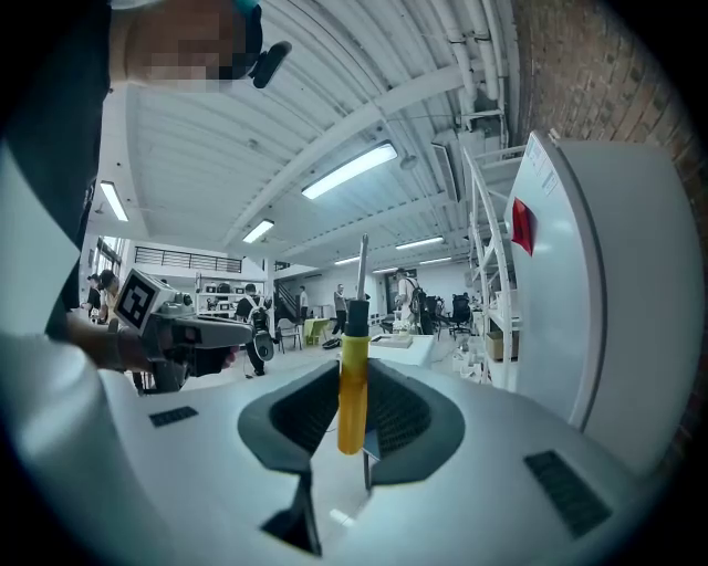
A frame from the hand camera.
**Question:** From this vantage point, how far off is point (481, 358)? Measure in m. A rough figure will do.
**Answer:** 1.83 metres

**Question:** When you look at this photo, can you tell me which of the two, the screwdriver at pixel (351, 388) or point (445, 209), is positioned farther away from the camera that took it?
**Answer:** point (445, 209)

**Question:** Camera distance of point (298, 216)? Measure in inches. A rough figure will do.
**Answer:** 120 inches

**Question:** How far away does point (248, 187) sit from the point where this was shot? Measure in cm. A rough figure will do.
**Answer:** 203 centimetres

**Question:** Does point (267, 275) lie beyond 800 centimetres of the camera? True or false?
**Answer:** false

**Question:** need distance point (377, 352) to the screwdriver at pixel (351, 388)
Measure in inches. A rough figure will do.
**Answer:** 47 inches

